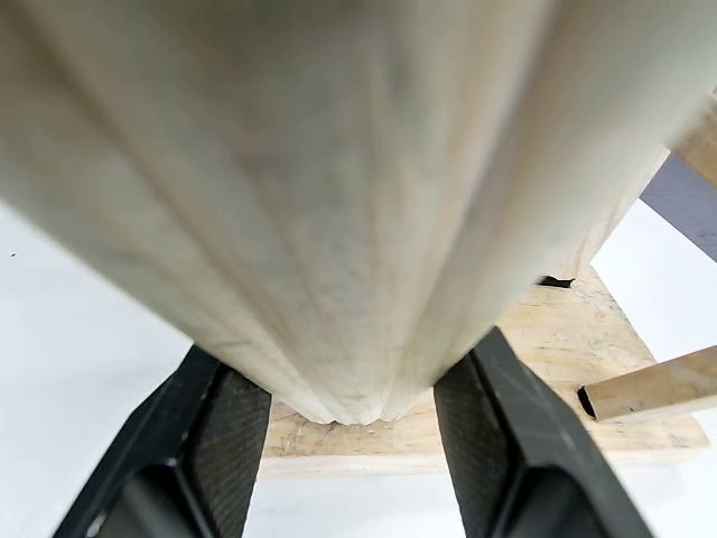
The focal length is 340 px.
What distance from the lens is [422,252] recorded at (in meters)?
0.054

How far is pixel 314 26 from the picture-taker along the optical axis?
35 millimetres

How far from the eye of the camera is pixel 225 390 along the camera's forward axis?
63 millimetres

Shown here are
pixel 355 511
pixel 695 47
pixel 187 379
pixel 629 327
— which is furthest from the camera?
pixel 629 327

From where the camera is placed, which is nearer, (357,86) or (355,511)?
(357,86)

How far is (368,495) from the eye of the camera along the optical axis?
0.444 ft

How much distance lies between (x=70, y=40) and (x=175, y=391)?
52 mm

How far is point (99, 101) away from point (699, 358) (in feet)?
0.605

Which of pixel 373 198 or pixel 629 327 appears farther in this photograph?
pixel 629 327

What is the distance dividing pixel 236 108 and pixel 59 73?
0.019 metres

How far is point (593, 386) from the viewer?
0.159 m

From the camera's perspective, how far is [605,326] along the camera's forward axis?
0.195m

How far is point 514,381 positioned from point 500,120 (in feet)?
0.143

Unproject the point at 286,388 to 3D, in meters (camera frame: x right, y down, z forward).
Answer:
(-0.015, 0.022, 0.076)

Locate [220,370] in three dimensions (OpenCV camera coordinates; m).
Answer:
(-0.025, 0.015, 0.064)

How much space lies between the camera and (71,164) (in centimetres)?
4.2

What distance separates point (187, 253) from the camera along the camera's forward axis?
0.052 metres

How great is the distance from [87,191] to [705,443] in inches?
9.79

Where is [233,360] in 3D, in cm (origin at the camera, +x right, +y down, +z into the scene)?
(-2.3, 1.4, 6.6)

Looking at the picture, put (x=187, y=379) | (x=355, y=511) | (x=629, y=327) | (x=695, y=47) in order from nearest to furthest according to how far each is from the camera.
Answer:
(x=695, y=47), (x=187, y=379), (x=355, y=511), (x=629, y=327)

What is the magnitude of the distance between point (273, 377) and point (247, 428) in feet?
0.039

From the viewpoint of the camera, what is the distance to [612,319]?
0.199 metres

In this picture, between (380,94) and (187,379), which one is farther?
(187,379)
